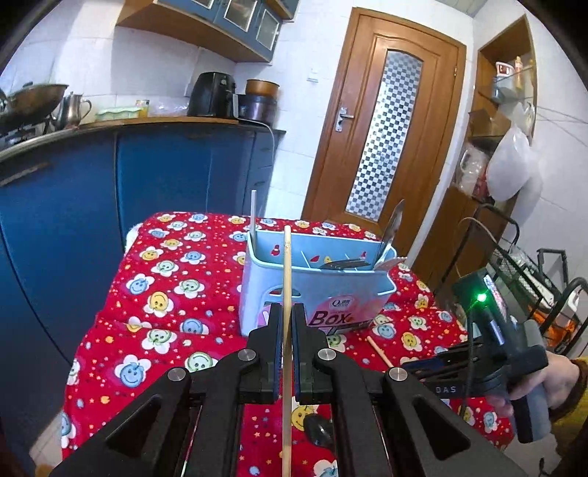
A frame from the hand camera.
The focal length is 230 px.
Q1. Guess how far the spot at pixel (110, 168) is from the lens. Roughly is fine.
A1. It's roughly 45 cm from the lens.

Q2. Guess how far the spot at pixel (163, 115) is from the lens. Roughly is fine.
A2. It's roughly 80 cm from the lens.

Q3. Guess how far the spot at pixel (243, 137) is from the lens. Roughly is fine.
A3. It's roughly 105 cm from the lens.

Q4. Guess how far the wooden door at pixel (386, 139) is from the lens. Roughly is fine.
A4. It's roughly 129 cm from the lens.

Q5. Guess how far the spot at pixel (264, 143) is from the lens. Roughly is fine.
A5. It's roughly 130 cm from the lens.

